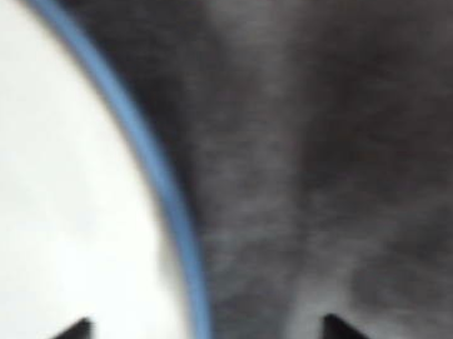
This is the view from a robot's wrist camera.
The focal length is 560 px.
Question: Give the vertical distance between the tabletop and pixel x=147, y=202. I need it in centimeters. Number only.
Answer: 1.5

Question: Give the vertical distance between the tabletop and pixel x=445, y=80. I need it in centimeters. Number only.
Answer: 0.0

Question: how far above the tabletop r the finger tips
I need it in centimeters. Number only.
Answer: 2.1

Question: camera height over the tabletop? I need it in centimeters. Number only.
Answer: 12.1

